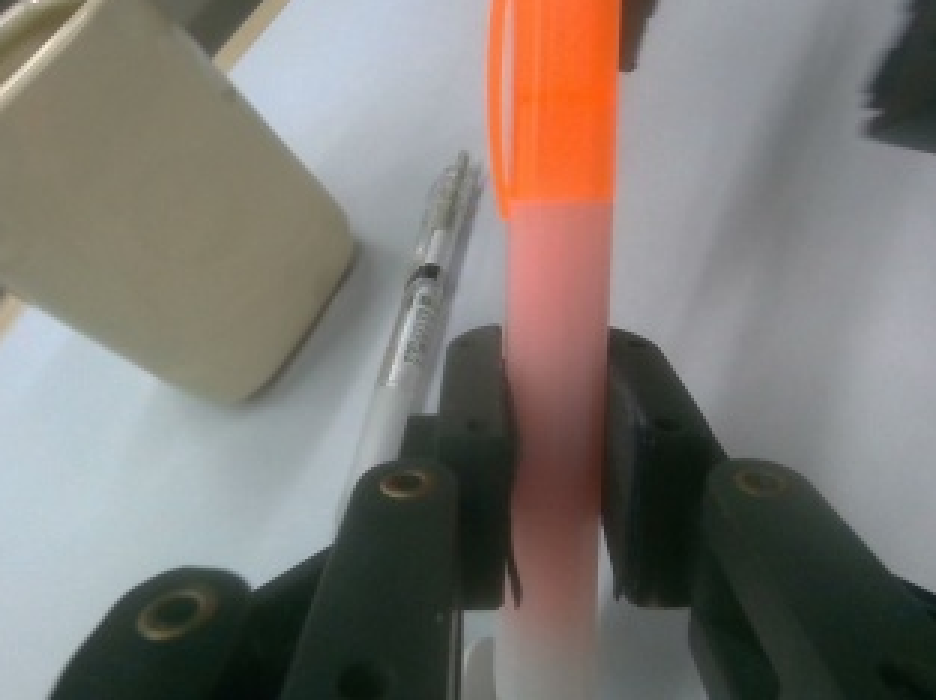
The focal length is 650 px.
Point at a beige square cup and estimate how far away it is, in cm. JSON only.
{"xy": [82, 163], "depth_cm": 15.3}
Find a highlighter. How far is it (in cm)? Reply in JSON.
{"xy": [557, 19], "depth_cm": 7.0}
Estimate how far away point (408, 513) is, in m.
0.06
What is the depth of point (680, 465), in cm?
7.1
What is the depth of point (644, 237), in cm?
18.3
